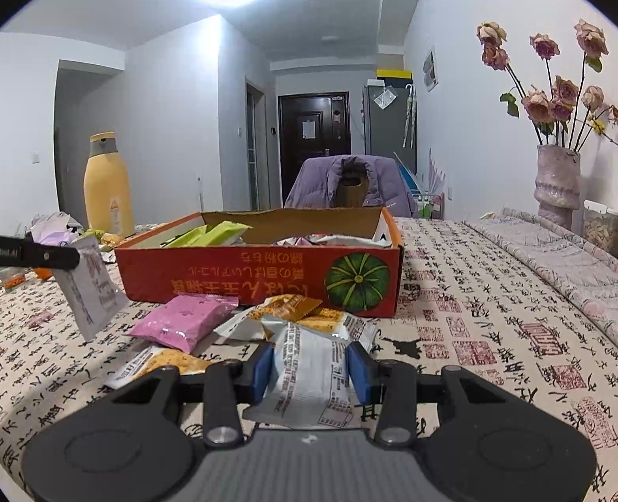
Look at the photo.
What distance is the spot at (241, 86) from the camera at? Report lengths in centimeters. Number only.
315
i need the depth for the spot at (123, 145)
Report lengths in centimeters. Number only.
280
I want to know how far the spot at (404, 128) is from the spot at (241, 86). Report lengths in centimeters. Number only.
199
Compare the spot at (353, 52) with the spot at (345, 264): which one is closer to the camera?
spot at (345, 264)
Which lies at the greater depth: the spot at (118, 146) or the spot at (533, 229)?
spot at (118, 146)
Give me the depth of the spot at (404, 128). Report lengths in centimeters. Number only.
284
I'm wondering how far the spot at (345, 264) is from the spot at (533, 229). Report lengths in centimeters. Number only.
59
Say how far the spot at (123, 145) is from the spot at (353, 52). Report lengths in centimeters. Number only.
346
